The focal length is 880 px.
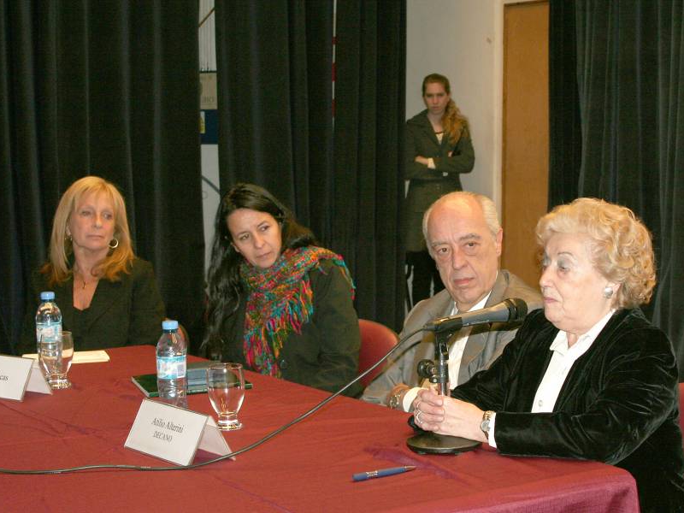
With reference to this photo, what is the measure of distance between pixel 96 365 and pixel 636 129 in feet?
11.3

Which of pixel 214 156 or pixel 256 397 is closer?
pixel 256 397

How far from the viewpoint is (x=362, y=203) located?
5.94 meters

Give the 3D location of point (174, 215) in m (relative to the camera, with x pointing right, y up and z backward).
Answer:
(-0.93, 0.23, -4.94)

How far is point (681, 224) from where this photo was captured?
4.73m

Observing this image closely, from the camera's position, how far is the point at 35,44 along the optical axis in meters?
4.36

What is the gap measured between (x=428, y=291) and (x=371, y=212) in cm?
74

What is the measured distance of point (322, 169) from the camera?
5640 millimetres

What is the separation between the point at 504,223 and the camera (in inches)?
249

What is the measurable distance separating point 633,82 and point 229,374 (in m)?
3.77

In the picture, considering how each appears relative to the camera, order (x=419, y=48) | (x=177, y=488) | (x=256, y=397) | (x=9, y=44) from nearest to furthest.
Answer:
(x=177, y=488) < (x=256, y=397) < (x=9, y=44) < (x=419, y=48)

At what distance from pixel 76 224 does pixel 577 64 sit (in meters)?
3.30

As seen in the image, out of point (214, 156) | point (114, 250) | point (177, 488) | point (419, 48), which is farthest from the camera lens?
point (419, 48)

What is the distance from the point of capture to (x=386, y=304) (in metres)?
6.06

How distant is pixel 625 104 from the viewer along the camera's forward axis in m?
5.02

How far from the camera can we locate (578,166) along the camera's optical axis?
5.55 meters

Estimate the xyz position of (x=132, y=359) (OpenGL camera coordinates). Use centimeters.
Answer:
(-70, -34, -294)

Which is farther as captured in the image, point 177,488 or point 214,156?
point 214,156

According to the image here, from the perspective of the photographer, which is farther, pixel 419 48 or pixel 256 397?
pixel 419 48

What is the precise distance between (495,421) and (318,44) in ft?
13.9

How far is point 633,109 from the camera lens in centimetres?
500

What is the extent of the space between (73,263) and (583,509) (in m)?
2.60

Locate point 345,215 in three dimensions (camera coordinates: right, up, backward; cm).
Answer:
(3, 27, -582)
